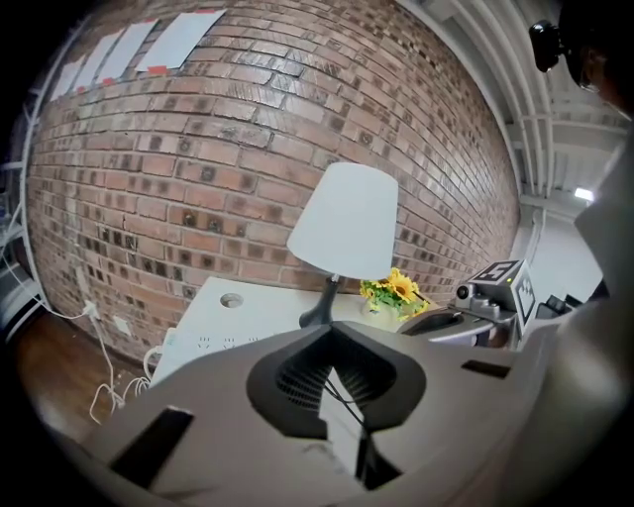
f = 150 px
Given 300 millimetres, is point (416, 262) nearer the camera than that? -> nope
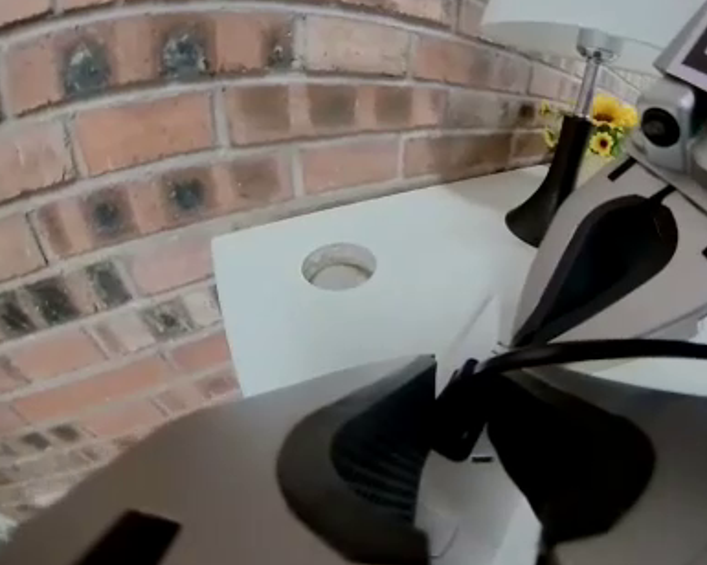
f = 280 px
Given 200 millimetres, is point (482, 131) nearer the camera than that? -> nope
